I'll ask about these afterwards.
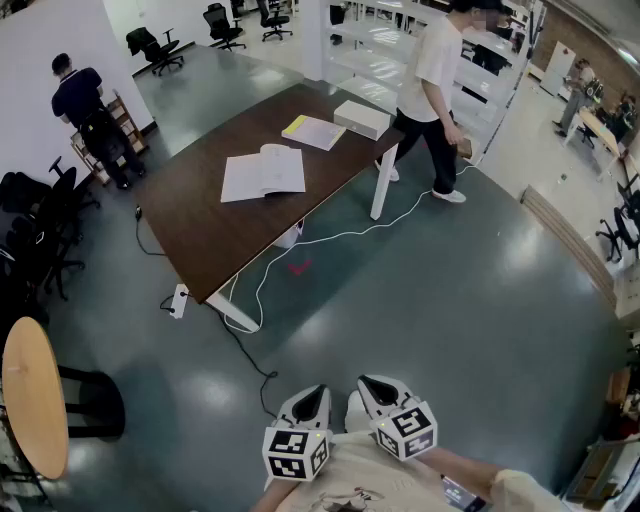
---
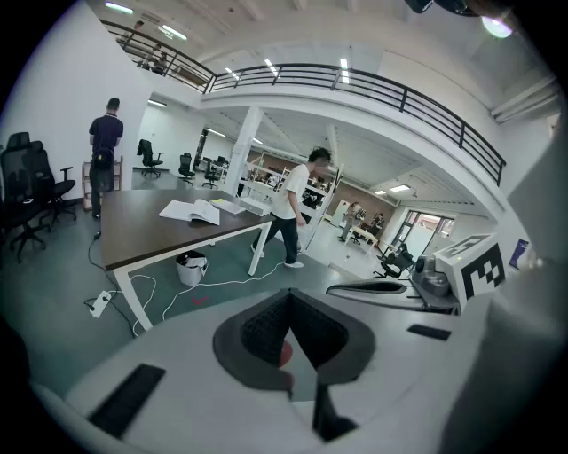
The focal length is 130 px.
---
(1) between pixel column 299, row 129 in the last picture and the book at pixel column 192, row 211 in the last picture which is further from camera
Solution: Pixel column 299, row 129 in the last picture
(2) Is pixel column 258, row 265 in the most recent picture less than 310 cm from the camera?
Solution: Yes
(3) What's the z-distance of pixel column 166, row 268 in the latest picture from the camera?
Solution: 108 cm
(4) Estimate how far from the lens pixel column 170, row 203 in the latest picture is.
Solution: 74 cm
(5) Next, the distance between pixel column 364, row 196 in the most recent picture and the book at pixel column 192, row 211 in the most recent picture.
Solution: 636 cm
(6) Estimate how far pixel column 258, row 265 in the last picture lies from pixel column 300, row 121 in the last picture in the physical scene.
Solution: 356 cm
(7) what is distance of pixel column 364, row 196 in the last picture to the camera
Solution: 545 cm
